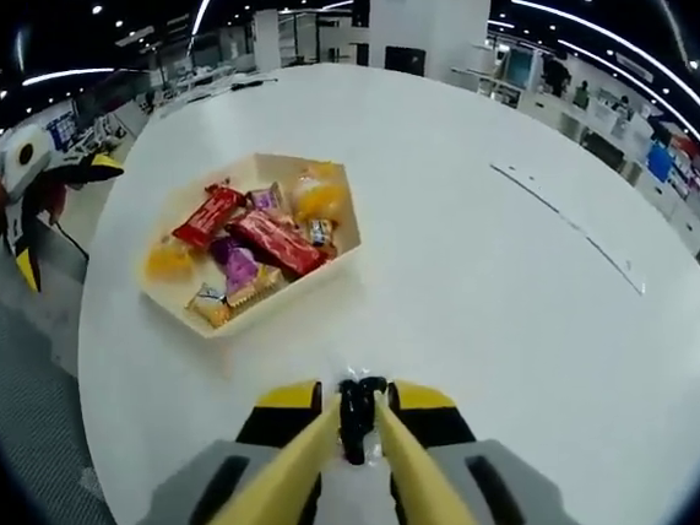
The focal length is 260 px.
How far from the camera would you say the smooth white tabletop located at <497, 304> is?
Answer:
Roughly 17.5 centimetres
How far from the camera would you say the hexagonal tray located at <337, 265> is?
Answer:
Roughly 17.1 centimetres
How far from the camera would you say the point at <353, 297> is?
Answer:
Roughly 18.4 centimetres
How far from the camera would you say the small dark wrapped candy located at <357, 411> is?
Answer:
Roughly 12.1 centimetres
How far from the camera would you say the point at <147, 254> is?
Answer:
Roughly 18.1 centimetres
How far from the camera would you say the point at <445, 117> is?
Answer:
Roughly 48.0 centimetres
